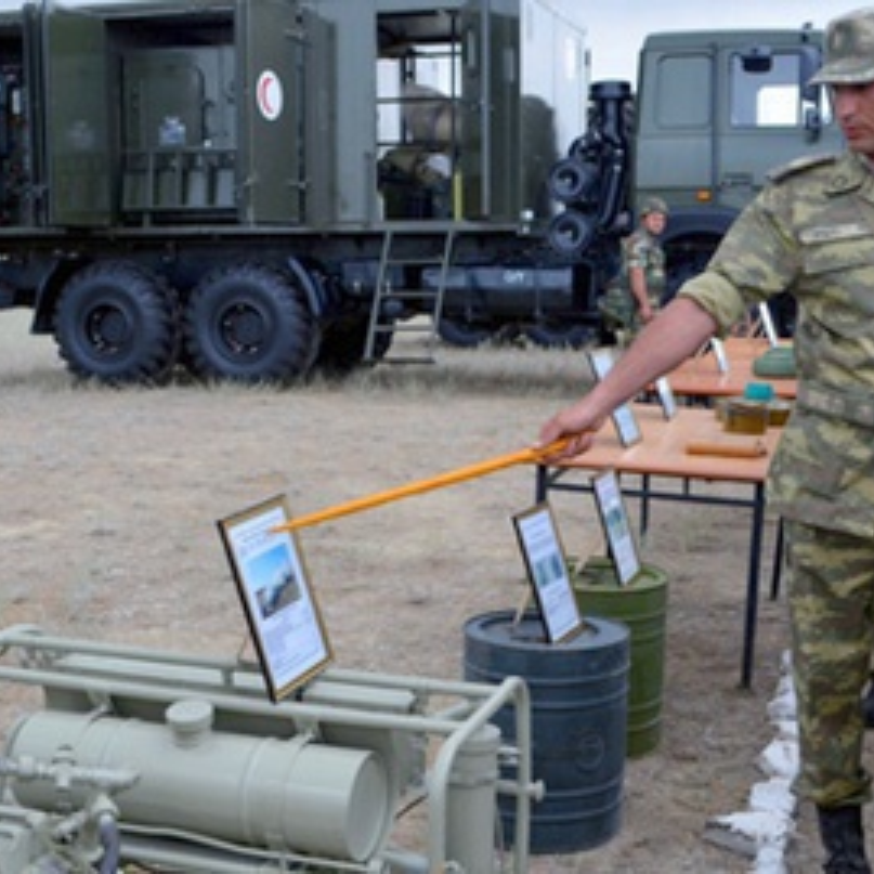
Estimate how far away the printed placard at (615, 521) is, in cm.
344.7
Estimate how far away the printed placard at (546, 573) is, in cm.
296.1
